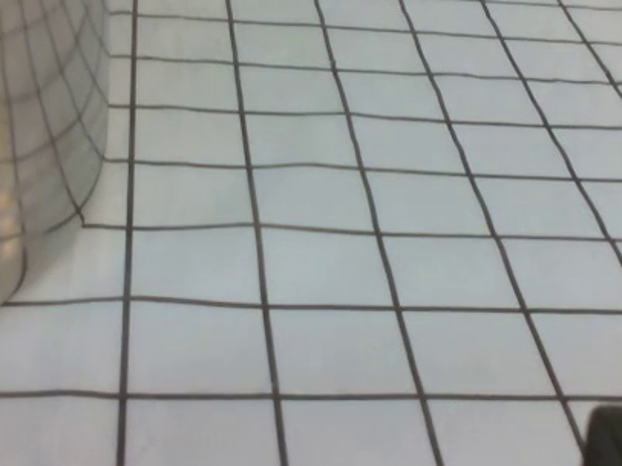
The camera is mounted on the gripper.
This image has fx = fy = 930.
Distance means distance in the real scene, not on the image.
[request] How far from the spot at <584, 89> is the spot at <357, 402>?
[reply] 228 mm.
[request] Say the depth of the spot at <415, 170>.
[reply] 383 mm.
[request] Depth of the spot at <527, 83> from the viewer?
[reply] 444 mm.
